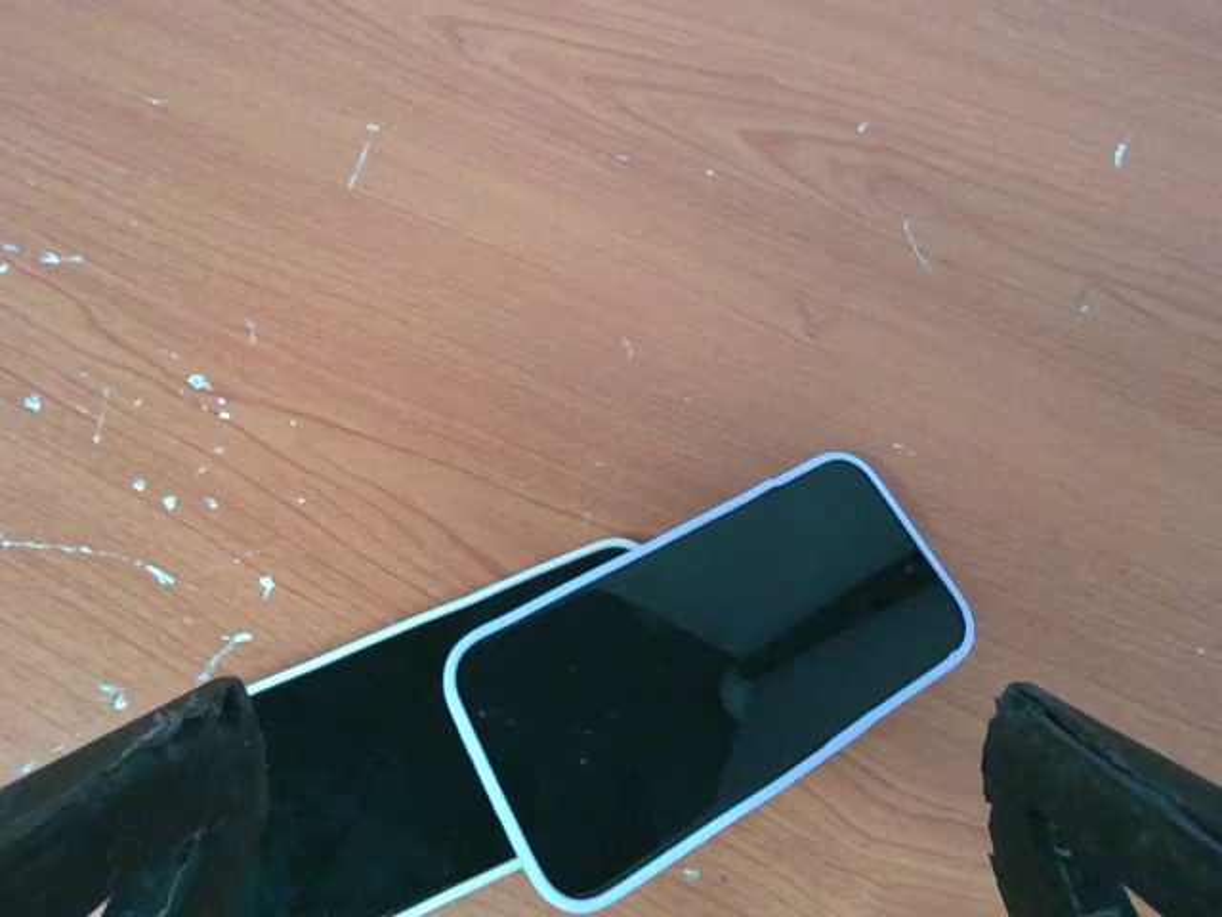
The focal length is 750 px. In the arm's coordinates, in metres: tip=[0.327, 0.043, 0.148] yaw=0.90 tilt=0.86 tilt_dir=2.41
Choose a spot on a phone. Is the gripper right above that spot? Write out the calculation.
Phone: at (711, 663)
Spot straight below the gripper: (597, 731)
Offset right in the picture ≈ 0.032 m
Offset up in the picture ≈ 0.019 m
Picture right, in the arm's axes = (cos(yaw), sin(yaw)) = (cos(0.90), sin(0.90)) = (0.622, 0.783)
Picture up, in the arm's axes = (-sin(yaw), cos(yaw)) = (-0.783, 0.622)
Move = offset right × picture right + offset up × picture up = 0.032 × (0.622, 0.783) + 0.019 × (-0.783, 0.622) = (0.005, 0.037) m
Goal = tip + move = (0.327, 0.043) + (0.005, 0.037) = (0.332, 0.080) m
Length of the move = √(0.005² + 0.037²) = 0.037 m
Lined up (within 0.02 m)? 0.037 ≥ 0.02, so no
